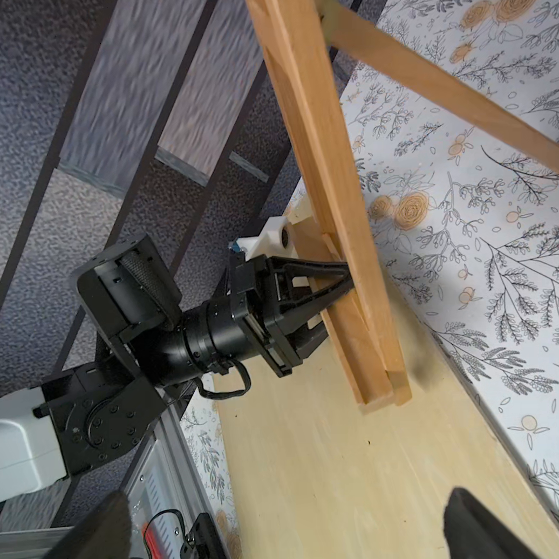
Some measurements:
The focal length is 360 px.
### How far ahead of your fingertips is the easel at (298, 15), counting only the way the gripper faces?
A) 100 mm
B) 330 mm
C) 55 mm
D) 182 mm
A

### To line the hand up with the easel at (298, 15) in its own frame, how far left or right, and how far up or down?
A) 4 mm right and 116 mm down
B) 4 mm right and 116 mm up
B

